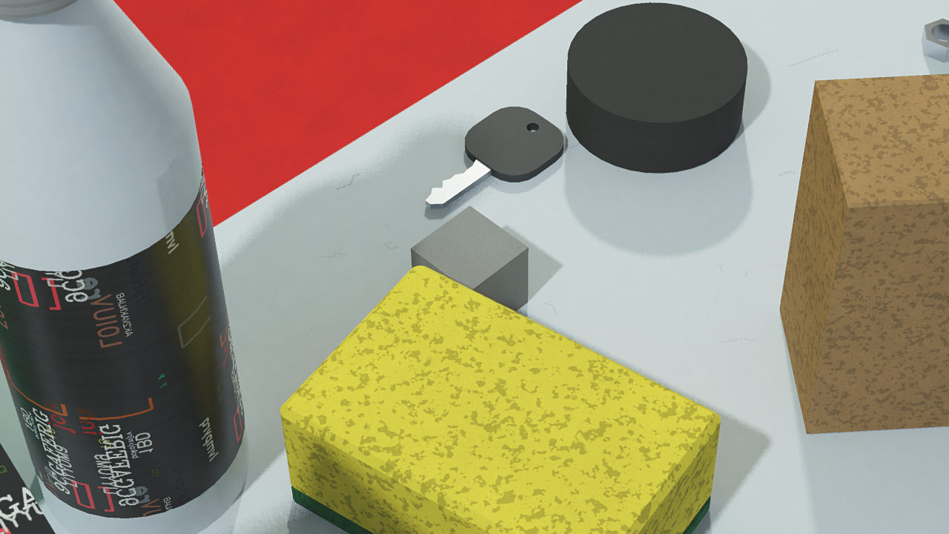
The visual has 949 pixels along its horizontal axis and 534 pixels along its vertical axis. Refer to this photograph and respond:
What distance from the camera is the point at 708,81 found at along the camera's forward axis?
60.0cm

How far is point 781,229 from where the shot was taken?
0.587 metres

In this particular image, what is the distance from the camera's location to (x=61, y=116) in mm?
408

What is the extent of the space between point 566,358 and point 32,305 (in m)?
0.140

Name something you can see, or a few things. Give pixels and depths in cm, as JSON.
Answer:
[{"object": "cap", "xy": [655, 87], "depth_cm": 59.8}, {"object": "key", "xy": [503, 152], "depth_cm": 60.7}]

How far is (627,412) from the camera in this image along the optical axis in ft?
1.605

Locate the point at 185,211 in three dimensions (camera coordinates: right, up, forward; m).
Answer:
(-0.066, 0.013, 0.441)

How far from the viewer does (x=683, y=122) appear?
1.931 ft

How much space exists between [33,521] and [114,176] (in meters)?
0.116

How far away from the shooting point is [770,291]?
570 millimetres

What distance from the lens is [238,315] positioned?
0.567 m

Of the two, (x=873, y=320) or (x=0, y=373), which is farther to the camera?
(x=0, y=373)

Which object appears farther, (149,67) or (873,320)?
(873,320)

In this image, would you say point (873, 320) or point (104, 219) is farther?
point (873, 320)

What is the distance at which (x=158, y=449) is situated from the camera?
1.585 ft

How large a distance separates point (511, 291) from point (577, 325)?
0.88 inches

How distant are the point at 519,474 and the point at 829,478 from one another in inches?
3.87

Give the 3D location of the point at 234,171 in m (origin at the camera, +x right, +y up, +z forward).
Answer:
(-0.203, 0.080, 1.623)
